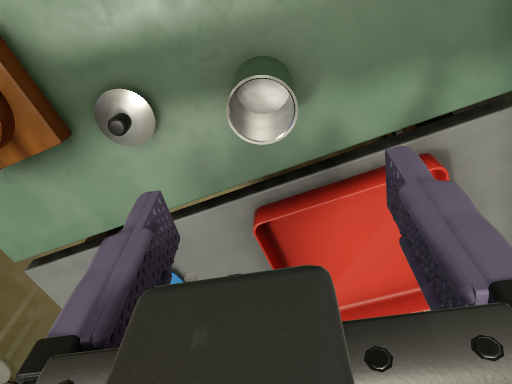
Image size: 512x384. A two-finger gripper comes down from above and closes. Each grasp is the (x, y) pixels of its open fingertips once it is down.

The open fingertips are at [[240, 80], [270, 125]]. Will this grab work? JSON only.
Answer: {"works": false, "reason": "too_narrow"}

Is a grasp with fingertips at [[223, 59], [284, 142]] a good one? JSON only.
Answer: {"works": true}

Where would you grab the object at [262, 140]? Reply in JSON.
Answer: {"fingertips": [[216, 97], [309, 100]]}

